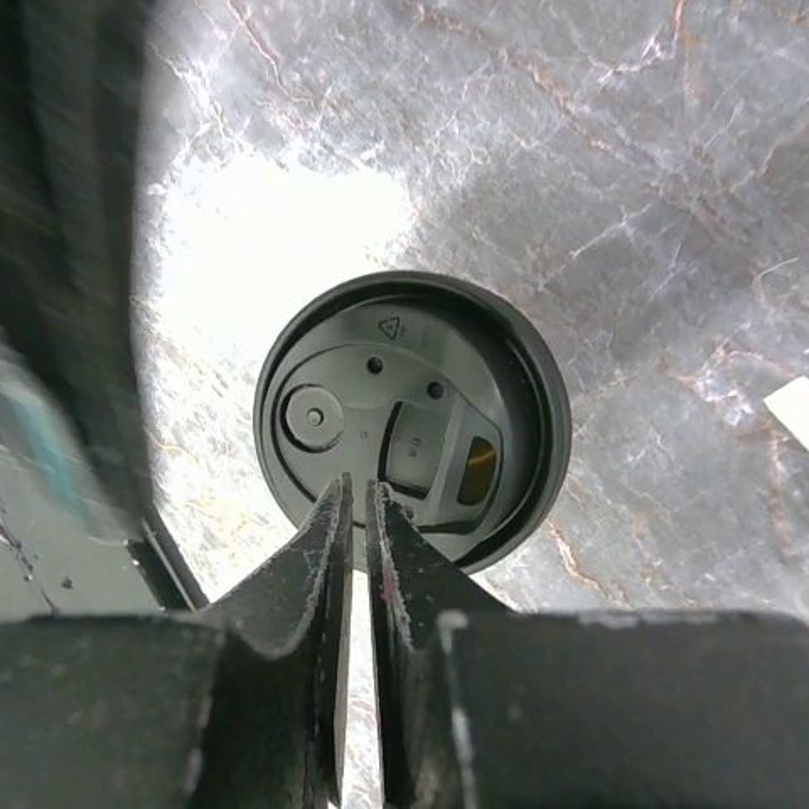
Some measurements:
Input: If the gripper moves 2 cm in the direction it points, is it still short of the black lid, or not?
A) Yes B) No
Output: A
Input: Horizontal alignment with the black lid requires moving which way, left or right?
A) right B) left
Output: A
